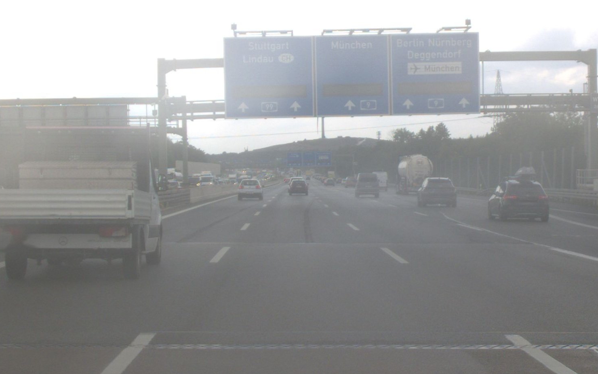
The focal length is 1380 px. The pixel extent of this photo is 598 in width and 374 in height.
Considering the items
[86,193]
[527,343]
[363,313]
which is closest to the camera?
[527,343]

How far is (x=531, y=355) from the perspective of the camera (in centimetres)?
1177

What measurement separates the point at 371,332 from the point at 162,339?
1993 millimetres

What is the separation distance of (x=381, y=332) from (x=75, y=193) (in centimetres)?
605

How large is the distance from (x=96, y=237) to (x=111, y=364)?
765cm

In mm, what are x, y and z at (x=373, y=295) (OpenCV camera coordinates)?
(936, 1348, 17342)

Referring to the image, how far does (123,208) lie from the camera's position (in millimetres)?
17879

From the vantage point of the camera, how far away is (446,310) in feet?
50.8

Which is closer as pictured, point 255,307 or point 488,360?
point 488,360

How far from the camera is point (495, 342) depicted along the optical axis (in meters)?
12.7

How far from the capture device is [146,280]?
19.4 m

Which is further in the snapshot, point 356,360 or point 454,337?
point 454,337

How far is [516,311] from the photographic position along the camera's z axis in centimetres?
1542

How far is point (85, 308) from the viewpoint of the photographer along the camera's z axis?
1546 cm

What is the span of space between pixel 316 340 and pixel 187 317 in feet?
7.46

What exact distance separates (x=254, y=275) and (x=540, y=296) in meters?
5.04

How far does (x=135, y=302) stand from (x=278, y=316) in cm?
235

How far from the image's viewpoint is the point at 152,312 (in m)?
14.9

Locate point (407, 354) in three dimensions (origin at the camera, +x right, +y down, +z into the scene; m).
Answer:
(0.91, 1.40, 11.60)

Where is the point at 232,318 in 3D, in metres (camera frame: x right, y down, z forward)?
(-0.70, 1.37, 14.50)

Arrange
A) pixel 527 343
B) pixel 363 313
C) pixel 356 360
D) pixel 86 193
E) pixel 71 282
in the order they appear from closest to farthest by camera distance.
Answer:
1. pixel 356 360
2. pixel 527 343
3. pixel 363 313
4. pixel 86 193
5. pixel 71 282

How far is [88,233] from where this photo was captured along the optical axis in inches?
804

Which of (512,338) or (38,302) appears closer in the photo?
(512,338)
